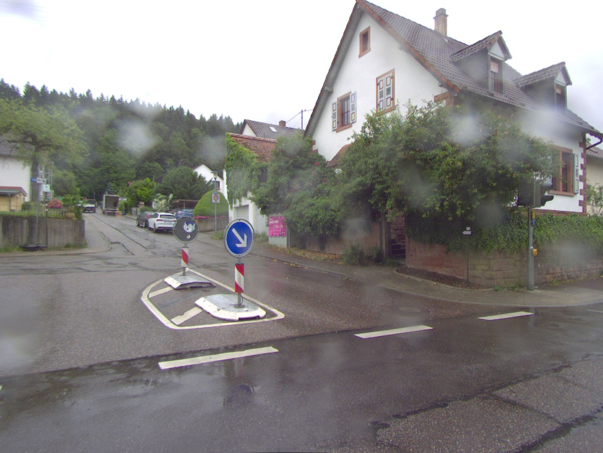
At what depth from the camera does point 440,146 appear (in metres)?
10.5

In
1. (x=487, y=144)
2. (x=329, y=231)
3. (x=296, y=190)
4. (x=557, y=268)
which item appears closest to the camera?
(x=487, y=144)

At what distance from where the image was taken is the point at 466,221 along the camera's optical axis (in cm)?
1111

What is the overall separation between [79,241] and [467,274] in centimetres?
1709

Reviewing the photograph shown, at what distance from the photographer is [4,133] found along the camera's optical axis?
20.7m

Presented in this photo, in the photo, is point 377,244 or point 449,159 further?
point 377,244

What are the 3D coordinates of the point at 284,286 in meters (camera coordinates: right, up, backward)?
(-0.32, -1.04, -6.69)

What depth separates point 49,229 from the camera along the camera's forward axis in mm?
16037

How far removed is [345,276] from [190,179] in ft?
137

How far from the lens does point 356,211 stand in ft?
48.3

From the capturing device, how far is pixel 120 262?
39.1 feet

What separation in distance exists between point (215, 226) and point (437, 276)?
24.7 feet

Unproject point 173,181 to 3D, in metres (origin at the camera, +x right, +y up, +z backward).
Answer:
(-17.13, 5.81, -49.25)

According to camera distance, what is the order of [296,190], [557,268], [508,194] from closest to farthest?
[508,194] → [557,268] → [296,190]

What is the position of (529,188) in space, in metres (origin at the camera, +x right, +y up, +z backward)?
(6.40, 1.02, -10.63)

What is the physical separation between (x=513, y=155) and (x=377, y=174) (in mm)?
3521

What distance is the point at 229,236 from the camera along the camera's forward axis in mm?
6579

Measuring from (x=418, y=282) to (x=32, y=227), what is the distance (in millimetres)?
15456

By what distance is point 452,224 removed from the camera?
37.6ft

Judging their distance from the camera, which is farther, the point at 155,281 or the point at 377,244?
the point at 377,244

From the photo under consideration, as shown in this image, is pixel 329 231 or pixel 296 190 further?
pixel 296 190

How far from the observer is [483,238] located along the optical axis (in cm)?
1061

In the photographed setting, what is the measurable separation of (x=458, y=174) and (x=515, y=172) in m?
1.32
